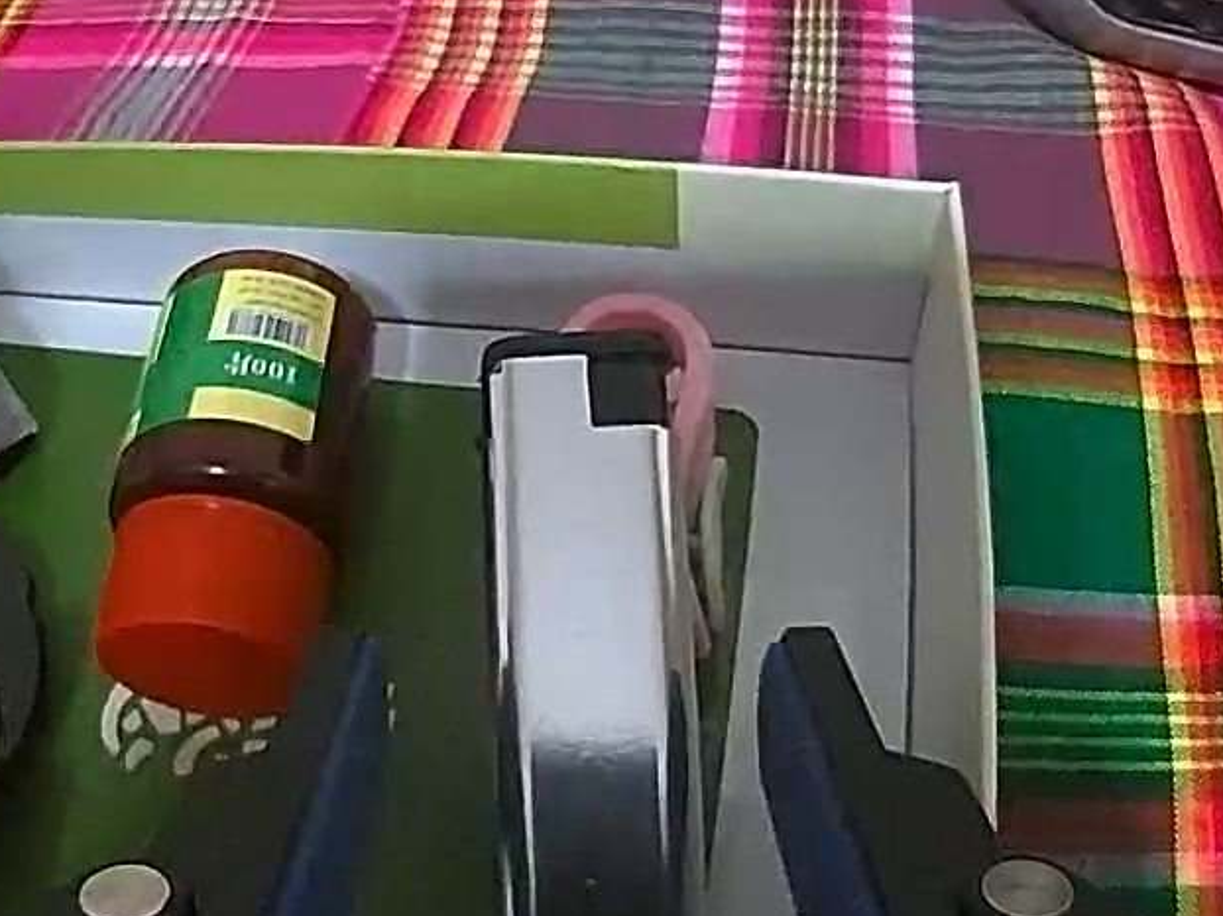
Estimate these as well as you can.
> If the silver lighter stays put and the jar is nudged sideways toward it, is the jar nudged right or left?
right
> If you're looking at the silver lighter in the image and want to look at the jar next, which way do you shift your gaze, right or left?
left
